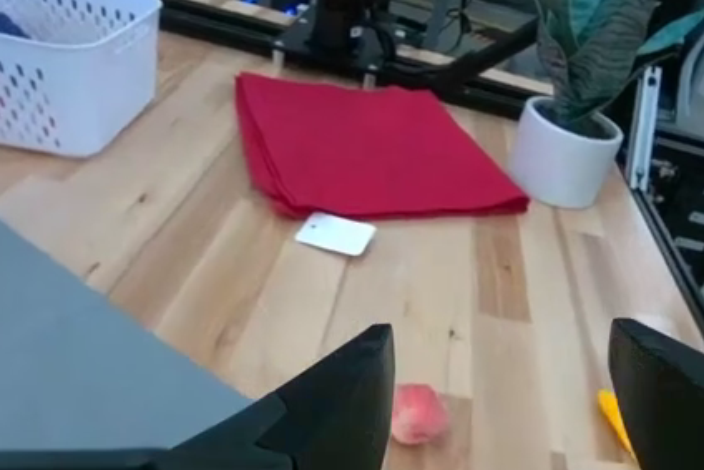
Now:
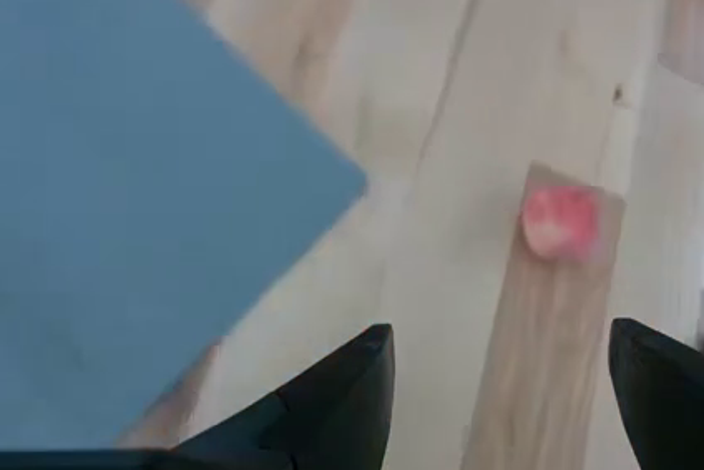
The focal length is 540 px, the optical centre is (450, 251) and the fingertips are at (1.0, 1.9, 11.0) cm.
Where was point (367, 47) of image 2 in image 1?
[266, 331]
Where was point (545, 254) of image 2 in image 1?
[408, 439]
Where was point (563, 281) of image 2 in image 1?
[430, 461]
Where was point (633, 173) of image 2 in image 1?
[474, 380]
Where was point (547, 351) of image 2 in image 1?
out of view
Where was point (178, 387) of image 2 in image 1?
out of view
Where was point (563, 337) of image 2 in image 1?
out of view
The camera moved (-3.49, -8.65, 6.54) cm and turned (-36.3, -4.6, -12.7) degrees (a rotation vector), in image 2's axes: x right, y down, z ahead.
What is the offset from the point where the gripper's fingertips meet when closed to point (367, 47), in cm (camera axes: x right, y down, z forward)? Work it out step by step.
In image 1: (266, 331)
Lens distortion: small
Without the rotation = (266, 331) rotated by (36.3, 4.6, 12.7) degrees = (319, -75)
Parallax in y = -75 − 47 = -122 px
Pixels from centre = -75 − 251 = -326 px
Depth = (focal length × move down − pixels from centre × move ahead) ÷ parallax = (540 × (-8.65) − (-326) × 6.54) ÷ (-122) = (-4671 − (-2132.04)) ÷ (-122) = -2538.96 ÷ (-122) = 20.8 cm
Right of the camera = (x − centre x) × depth ÷ focal length = (367 − 450) × 20.8 ÷ 540 = -3.2 cm
Down from the camera = (y − centre y) × depth ÷ focal length = (47 − 251) × 20.8 ÷ 540 = -7.9 cm
Offset = (right, down, depth) − fingertips = (-3.2, -7.9, 20.8) − (1.0, 1.9, 11.0) = (-4.2, -9.8, 9.8) cm
Between the fingers? no
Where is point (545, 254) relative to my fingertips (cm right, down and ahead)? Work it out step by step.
In image 1: (408, 439)
Lens distortion: small
Without the rotation = (408, 439) rotated by (36.3, 4.6, 12.7) degrees = (452, 79)
Parallax in y = 79 − 254 = -175 px
Pixels from centre = 79 − 251 = -172 px
Depth = (focal length × move down − pixels from centre × move ahead) ÷ parallax = (540 × (-8.65) − (-172) × 6.54) ÷ (-175) = (-4671 − (-1124.88)) ÷ (-175) = -3546.12 ÷ (-175) = 20.3 cm
Right of the camera = (x − centre x) × depth ÷ focal length = (545 − 450) × 20.3 ÷ 540 = 3.6 cm
Down from the camera = (y − centre y) × depth ÷ focal length = (254 − 251) × 20.3 ÷ 540 = 0.1 cm
Offset = (right, down, depth) − fingertips = (3.6, 0.1, 20.3) − (1.0, 1.9, 11.0) = (2.6, -1.8, 9.3) cm
Between the fingers? no
